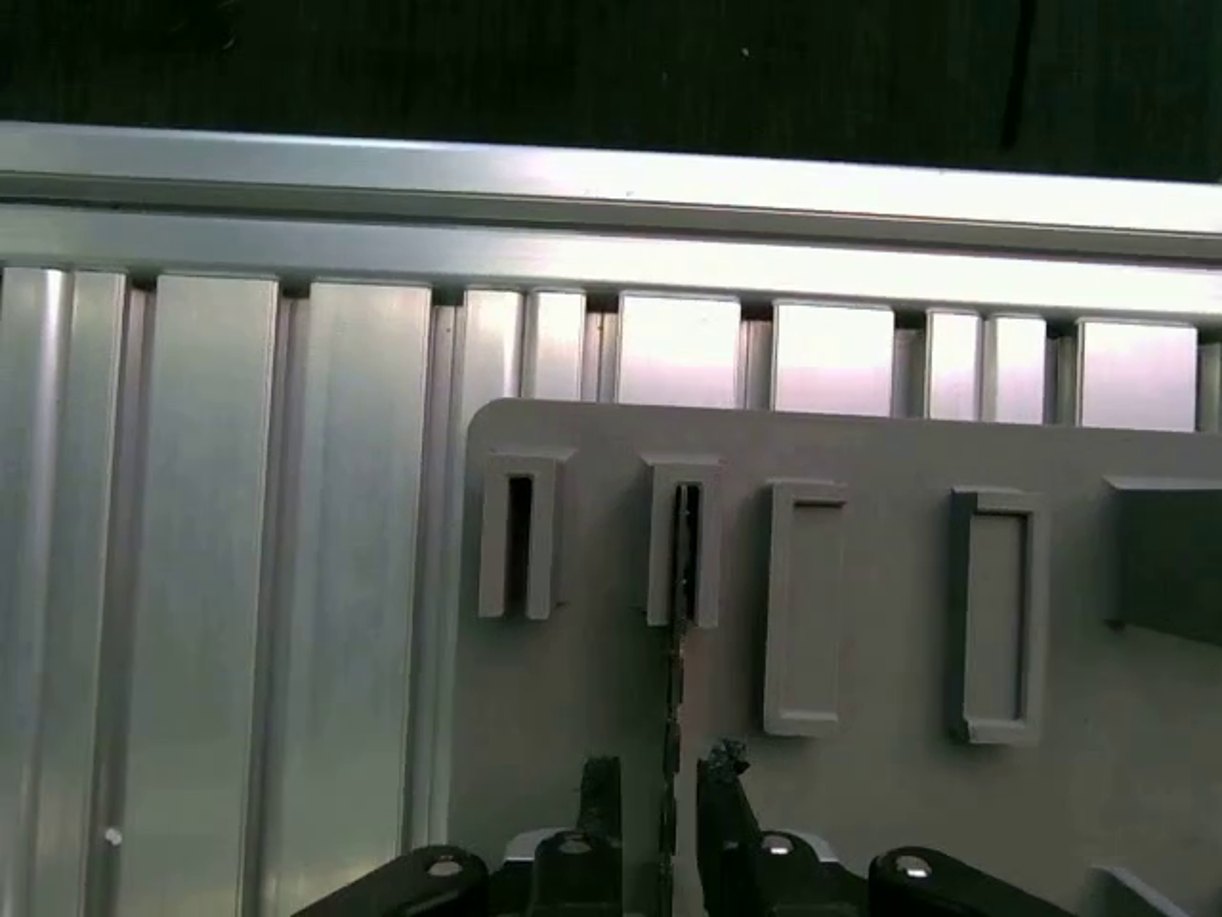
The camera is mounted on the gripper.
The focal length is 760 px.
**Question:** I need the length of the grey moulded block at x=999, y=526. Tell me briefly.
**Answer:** About 2.3 inches.

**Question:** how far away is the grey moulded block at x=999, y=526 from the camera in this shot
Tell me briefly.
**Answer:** Depth: 6.9 inches.

